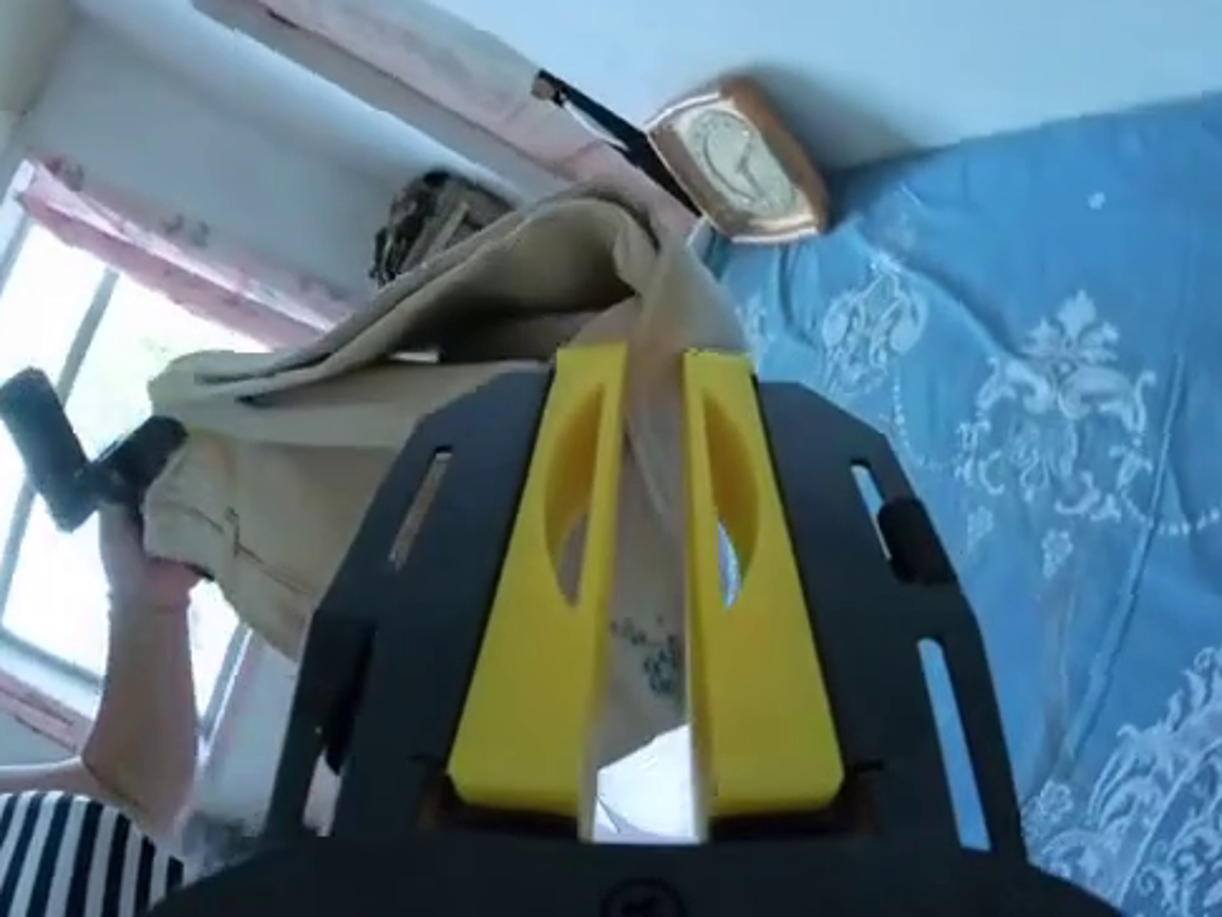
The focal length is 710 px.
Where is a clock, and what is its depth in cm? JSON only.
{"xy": [726, 147], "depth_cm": 142.2}
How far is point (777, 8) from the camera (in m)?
1.027
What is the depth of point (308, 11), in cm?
219.3
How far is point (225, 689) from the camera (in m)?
3.404
